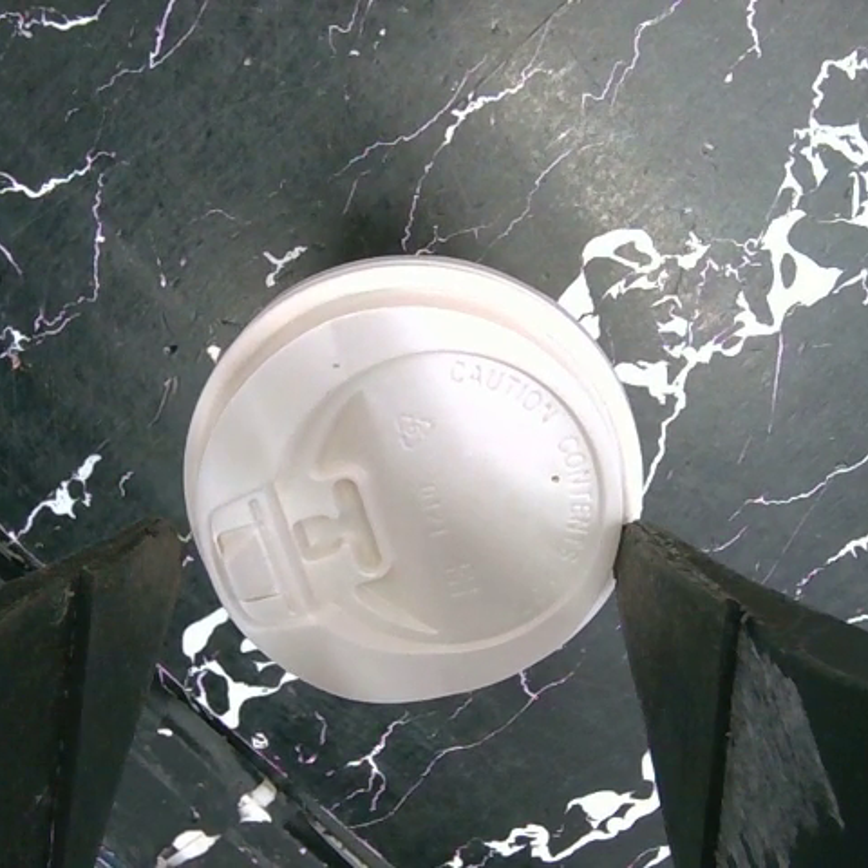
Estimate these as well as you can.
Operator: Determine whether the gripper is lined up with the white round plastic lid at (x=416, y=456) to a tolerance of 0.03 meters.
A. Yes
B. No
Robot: A
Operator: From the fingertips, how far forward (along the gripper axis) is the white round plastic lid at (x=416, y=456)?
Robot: 0.5 centimeters.
